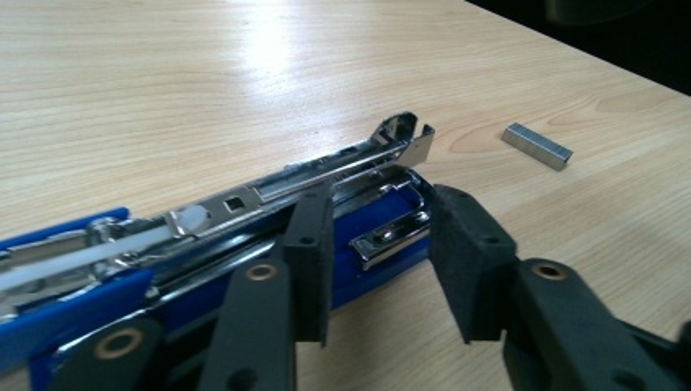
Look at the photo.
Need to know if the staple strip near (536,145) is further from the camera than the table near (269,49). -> No.
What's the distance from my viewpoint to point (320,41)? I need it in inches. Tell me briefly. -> 11.4 inches.
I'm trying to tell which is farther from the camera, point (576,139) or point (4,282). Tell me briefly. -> Point (576,139).
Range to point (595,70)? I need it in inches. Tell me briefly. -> About 12.5 inches from the camera.
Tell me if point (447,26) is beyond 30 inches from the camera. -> No.
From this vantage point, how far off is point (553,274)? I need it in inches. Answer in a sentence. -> I'd estimate 2.6 inches.
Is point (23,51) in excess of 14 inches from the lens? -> No.
